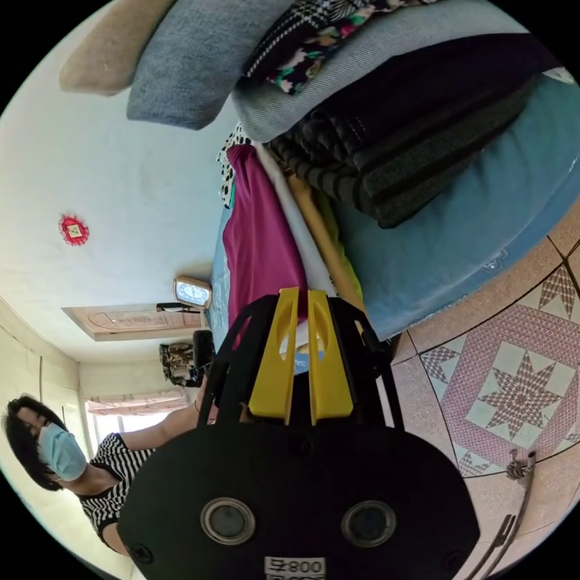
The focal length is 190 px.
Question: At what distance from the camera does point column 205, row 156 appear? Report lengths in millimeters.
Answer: 888 mm.

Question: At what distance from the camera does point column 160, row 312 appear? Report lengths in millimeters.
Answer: 2235 mm.

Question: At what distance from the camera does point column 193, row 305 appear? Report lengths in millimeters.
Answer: 1992 mm.

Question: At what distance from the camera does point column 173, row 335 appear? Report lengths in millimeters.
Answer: 2818 mm.

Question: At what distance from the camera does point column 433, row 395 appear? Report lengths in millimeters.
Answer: 664 mm.

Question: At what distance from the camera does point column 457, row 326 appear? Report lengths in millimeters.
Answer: 592 mm.

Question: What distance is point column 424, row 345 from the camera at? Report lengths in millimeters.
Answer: 733 mm.

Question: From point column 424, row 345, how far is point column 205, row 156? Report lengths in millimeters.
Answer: 1487 mm.

